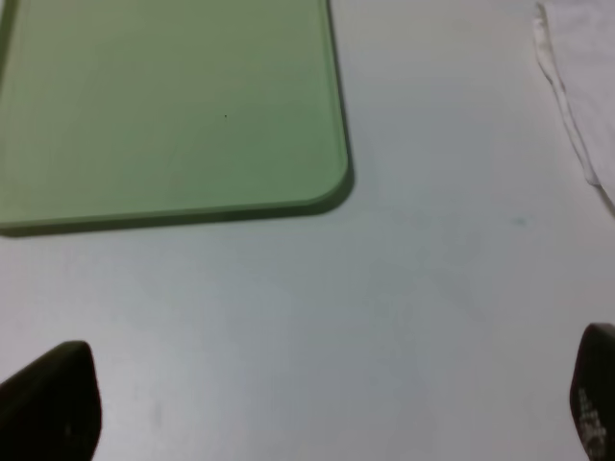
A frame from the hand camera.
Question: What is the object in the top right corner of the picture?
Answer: It looks like a piece of white cloth.

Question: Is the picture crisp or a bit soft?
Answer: A bit soft

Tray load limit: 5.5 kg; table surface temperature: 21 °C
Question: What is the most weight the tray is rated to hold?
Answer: 5.5 kg

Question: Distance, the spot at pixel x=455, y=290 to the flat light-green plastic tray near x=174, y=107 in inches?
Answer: Straight line: 9.4 in.

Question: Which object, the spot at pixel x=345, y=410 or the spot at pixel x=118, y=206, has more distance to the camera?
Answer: the spot at pixel x=118, y=206

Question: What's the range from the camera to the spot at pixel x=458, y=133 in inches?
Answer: The spot at pixel x=458, y=133 sits about 16.9 in away.

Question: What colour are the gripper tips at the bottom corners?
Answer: The gripper tips are black.

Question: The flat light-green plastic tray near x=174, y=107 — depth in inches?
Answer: Roughly 17.0 in from the viewpoint.

